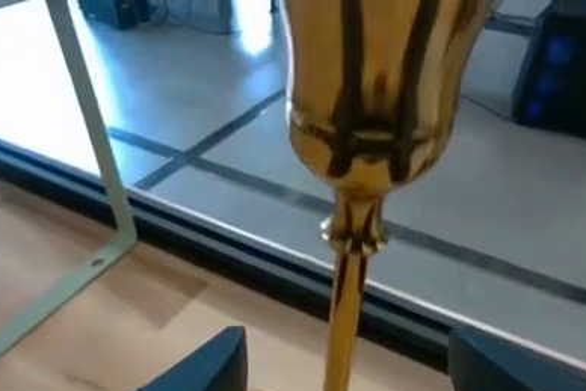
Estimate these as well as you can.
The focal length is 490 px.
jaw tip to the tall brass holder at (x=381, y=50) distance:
69mm
